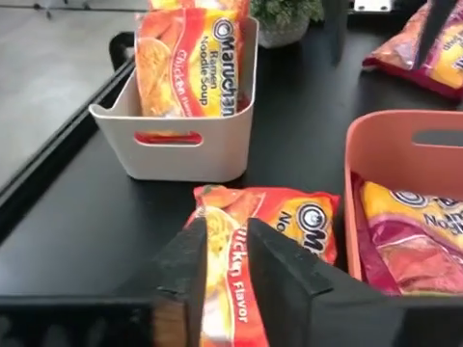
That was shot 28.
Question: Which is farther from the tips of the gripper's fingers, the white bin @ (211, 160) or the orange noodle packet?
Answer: the orange noodle packet

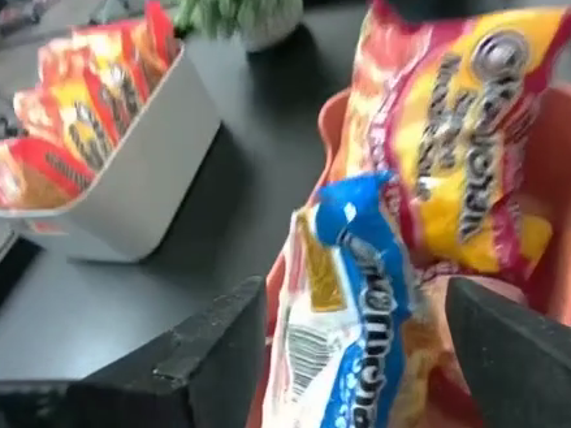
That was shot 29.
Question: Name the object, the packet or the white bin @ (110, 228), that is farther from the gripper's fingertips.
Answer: the white bin

